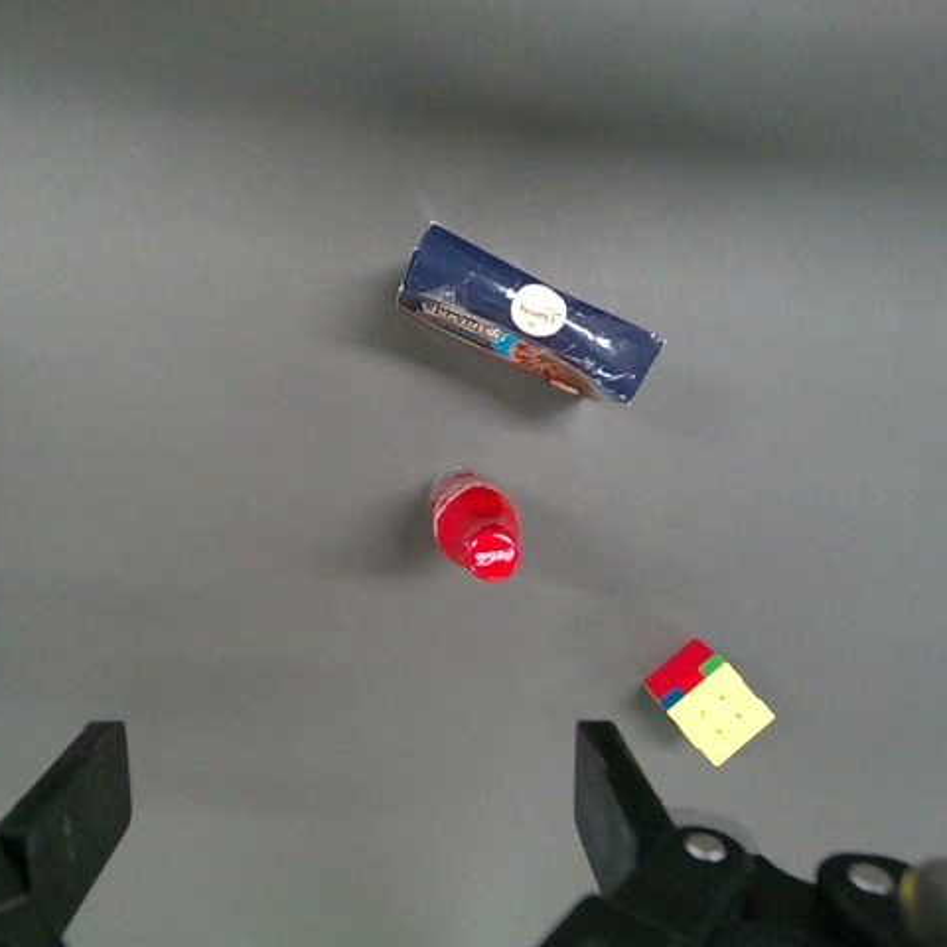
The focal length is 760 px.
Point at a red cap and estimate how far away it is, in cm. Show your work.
Position in the image: (490, 547)
Edge pixels: (492, 525), (492, 581)
Apparent span = 581 − 525 = 56 px
True span ≈ 2.9 cm
Distance from the camera = focal length × true span / apparent span = 760 × 2.9 / 56 = 39.4 cm
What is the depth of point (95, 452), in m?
0.566
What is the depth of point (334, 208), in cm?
54.9
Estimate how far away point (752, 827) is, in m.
0.602
